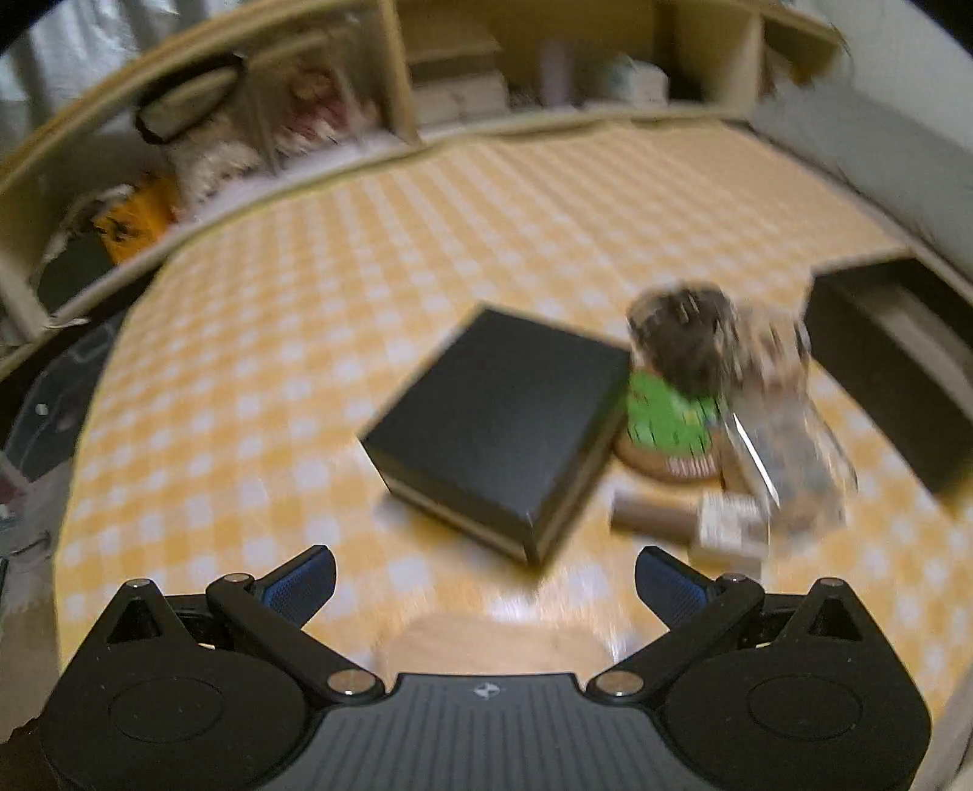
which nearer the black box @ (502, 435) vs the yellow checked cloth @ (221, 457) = The black box
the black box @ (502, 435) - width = 10 centimeters
